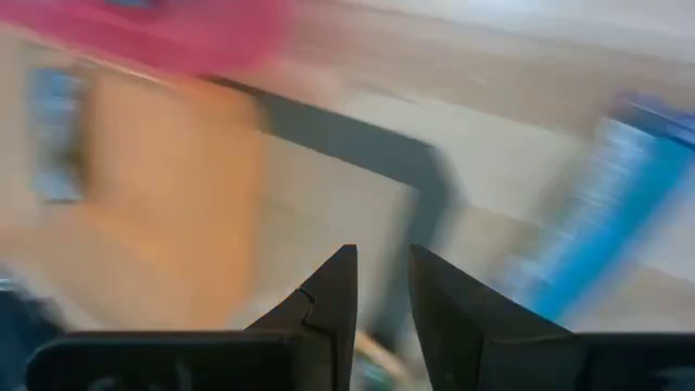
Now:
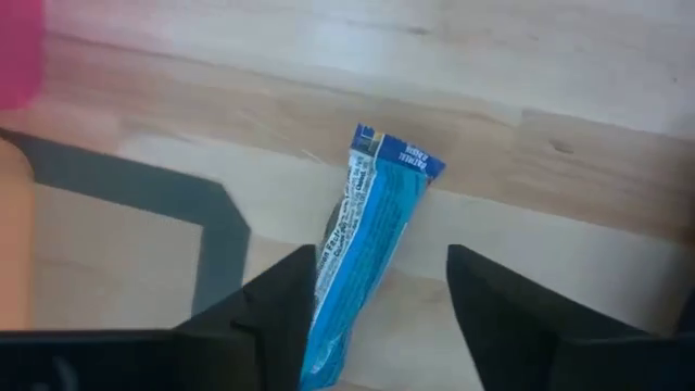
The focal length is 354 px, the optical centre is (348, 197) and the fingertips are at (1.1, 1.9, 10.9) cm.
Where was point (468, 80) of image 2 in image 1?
out of view
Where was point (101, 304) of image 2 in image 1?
[313, 247]
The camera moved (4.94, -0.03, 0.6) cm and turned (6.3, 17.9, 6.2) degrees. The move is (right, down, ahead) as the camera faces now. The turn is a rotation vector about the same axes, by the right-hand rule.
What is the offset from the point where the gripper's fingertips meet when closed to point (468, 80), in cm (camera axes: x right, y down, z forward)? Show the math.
Same point in image 1: out of view, so can't triangulate
Depth ≈ 15.5 cm
Right of the camera = (x - centre x) * depth / focal length = (468 - 348) * 15.5 / 354 = 5.3 cm
Down from the camera = (y - centre y) * depth / focal length = (80 - 197) * 15.5 / 354 = -5.1 cm
Offset = (right, down, depth) - fingertips = (5.3, -5.1, 15.5) - (1.1, 1.9, 10.9) = (4.2, -7.0, 4.6) cm
Between the fingers? no
